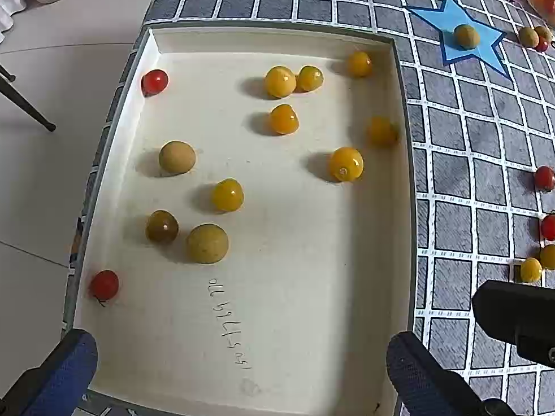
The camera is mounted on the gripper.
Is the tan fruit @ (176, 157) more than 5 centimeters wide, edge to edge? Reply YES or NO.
NO.
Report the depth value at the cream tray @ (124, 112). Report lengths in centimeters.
24.3
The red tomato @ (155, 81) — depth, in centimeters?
25.8
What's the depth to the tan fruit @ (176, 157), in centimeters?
23.1
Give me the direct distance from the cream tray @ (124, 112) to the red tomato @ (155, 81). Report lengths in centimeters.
3.9
